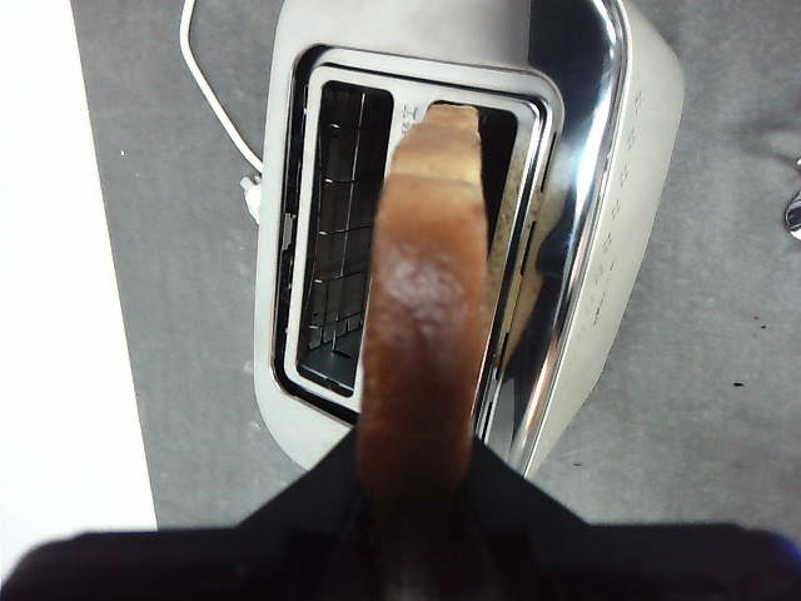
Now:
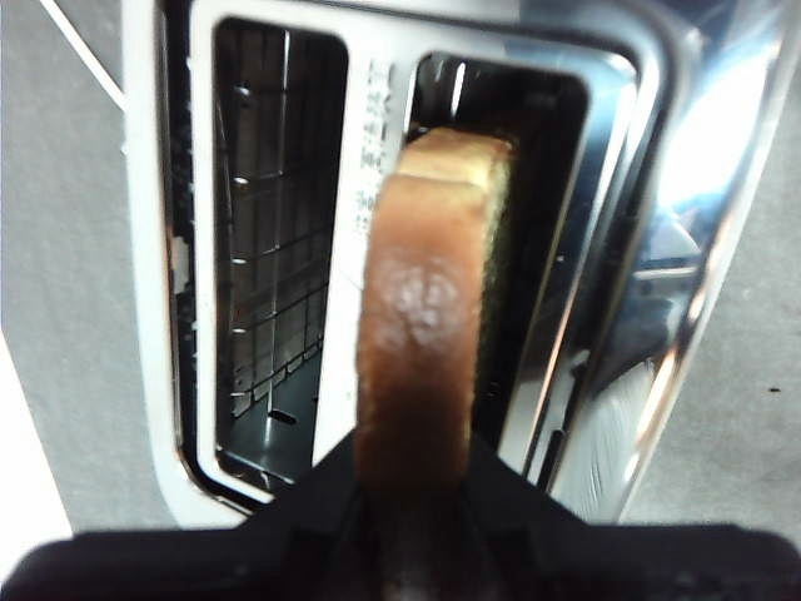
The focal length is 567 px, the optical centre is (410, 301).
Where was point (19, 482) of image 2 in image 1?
[121, 460]
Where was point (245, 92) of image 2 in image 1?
[336, 127]
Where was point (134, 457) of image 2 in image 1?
[218, 443]
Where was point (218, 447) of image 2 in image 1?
[298, 362]
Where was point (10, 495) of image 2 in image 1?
[113, 469]
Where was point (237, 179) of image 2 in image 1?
[326, 180]
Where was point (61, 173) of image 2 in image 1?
[191, 203]
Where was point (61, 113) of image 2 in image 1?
[197, 157]
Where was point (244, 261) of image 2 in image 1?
[326, 234]
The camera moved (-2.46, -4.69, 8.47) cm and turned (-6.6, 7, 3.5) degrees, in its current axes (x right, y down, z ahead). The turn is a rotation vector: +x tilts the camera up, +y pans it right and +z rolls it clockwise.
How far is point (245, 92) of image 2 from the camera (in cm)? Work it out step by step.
Match in image 1: (336, 127)
Lens distortion: small
With the camera's turn undone = (336, 127) rotated by (6.6, -7, -3.5) degrees = (246, 54)
Shift in y = 54 - 92 = -38 px
Pixels from centre = 54 - 301 = -247 px
Depth = (focal length × move down - pixels from centre × move ahead) / shift = (567 × (-4.69) - (-247) × 8.47) / (-38) = (-2659.23 - (-2092.09)) / (-38) = -567.14 / (-38) = 14.9 cm
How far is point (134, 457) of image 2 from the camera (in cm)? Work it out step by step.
Match in image 1: (218, 443)
Lens distortion: small
With the camera's turn undone = (218, 443) rotated by (6.6, -7, -3.5) degrees = (150, 394)
Shift in y = 394 - 457 = -63 px
Pixels from centre = 394 - 301 = 93 px
Depth = (focal length × move down - pixels from centre × move ahead) / shift = (567 × (-4.69) - 93 × 8.47) / (-63) = (-2659.23 - 787.71) / (-63) = -3446.94 / (-63) = 54.7 cm
